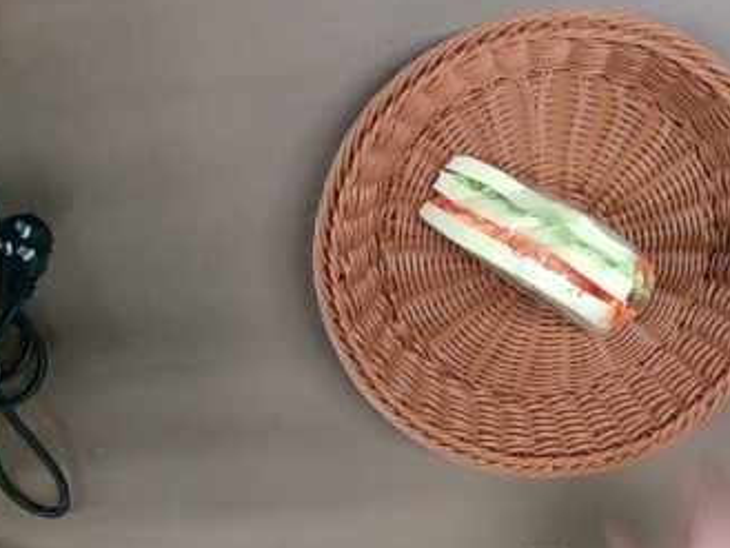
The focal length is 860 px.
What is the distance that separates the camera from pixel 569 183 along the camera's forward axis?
543 mm

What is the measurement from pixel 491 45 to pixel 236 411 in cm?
30.9

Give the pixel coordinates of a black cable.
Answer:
(16, 396)

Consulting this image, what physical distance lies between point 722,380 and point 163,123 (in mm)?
392

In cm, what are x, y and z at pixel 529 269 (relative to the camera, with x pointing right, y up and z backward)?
(9.2, 0.2, -48.0)

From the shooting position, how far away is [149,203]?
569mm

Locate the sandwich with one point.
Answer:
[535, 240]

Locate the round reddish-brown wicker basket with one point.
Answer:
(684, 138)

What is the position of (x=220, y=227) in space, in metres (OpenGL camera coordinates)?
(-0.095, 0.031, -0.572)

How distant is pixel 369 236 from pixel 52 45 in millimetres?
230

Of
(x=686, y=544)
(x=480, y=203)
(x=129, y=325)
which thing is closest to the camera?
(x=480, y=203)

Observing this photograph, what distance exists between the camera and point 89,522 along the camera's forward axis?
2.128 ft

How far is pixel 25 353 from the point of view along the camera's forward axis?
1.959 ft

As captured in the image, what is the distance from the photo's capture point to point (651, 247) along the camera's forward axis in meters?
0.555

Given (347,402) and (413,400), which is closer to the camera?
(413,400)

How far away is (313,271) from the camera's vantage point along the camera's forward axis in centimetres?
58.1

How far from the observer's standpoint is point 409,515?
2.097 feet

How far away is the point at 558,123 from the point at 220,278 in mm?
243

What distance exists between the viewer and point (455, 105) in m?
0.532

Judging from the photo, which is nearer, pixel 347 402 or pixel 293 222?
pixel 293 222
